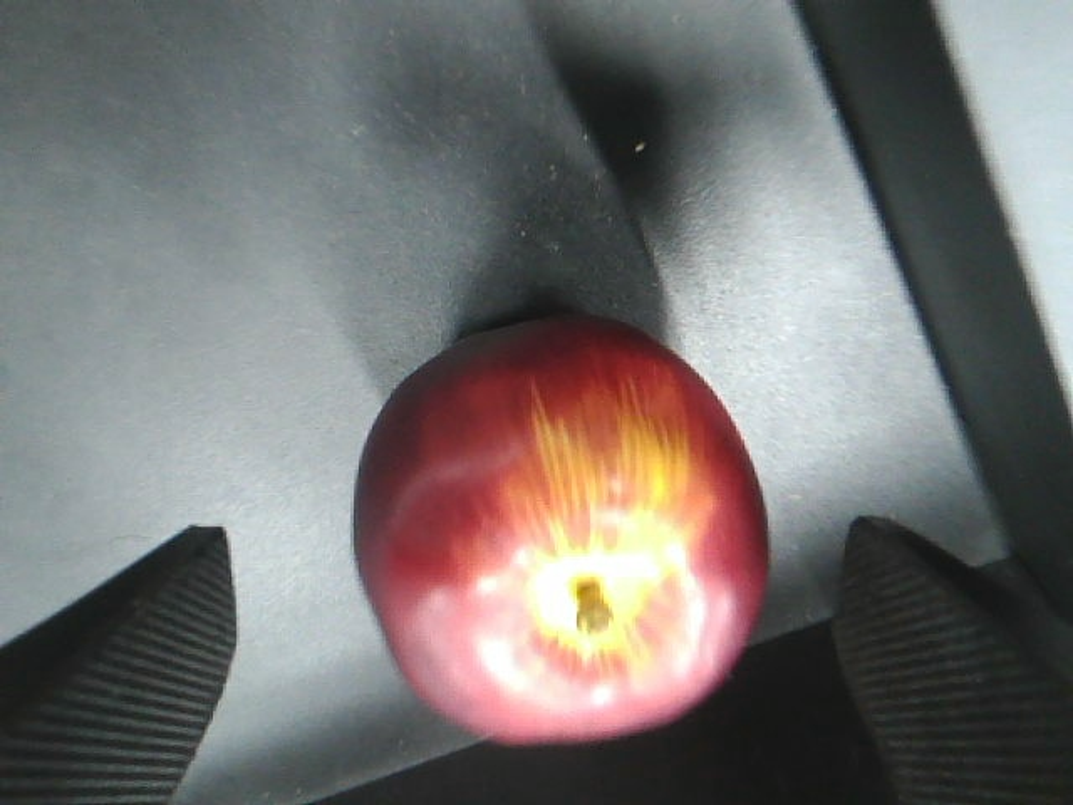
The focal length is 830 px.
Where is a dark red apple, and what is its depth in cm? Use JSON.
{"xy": [564, 530], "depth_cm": 12.1}
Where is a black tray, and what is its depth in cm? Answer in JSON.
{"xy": [250, 254], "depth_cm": 17.6}
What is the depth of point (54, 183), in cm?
17.2
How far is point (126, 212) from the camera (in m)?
0.174
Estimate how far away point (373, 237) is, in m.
0.172
